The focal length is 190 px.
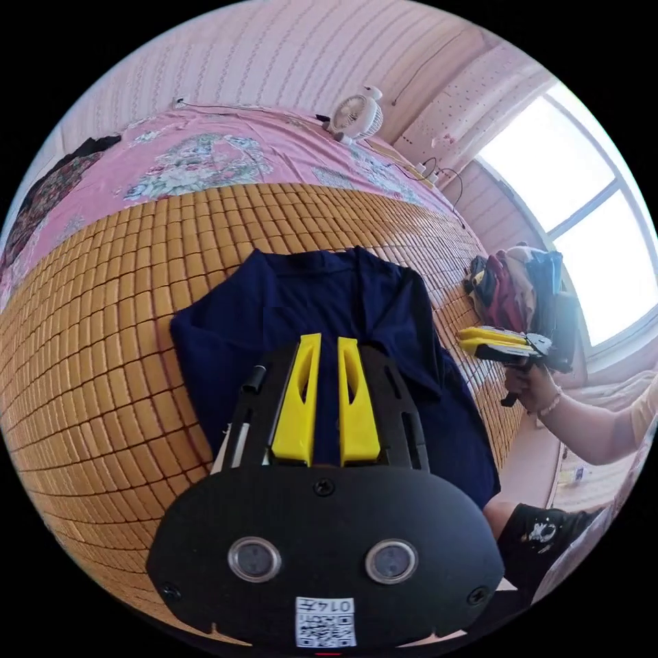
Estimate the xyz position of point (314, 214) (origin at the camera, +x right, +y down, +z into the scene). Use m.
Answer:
(-0.030, -0.233, 0.332)

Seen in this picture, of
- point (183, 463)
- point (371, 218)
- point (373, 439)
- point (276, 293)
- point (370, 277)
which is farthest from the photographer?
point (371, 218)

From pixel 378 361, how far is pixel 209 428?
0.176m

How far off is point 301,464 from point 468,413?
1.326 feet

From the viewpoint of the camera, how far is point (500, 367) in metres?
0.465

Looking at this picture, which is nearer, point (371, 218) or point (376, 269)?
point (376, 269)

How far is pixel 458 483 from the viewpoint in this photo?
0.238 meters

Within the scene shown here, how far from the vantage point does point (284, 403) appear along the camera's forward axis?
7.7cm

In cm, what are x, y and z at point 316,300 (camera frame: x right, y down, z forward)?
(-2.0, -4.8, 26.4)

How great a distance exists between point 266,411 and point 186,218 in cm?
33.6

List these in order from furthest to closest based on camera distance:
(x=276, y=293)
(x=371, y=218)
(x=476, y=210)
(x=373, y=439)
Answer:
(x=476, y=210)
(x=371, y=218)
(x=276, y=293)
(x=373, y=439)

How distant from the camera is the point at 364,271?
0.318 m

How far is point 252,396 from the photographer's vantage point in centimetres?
7.8

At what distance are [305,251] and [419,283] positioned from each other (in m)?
0.224

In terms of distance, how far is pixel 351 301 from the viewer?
0.290 m

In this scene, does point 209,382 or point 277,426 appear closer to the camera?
point 277,426

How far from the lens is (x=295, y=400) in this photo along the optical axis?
0.078m

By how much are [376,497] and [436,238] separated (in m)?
0.721

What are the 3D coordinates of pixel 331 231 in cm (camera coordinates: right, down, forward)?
(0.1, -19.5, 33.3)

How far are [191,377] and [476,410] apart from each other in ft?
1.589

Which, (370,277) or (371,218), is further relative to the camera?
(371,218)

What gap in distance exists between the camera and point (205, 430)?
0.156 m

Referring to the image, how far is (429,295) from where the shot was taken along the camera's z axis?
39.3cm
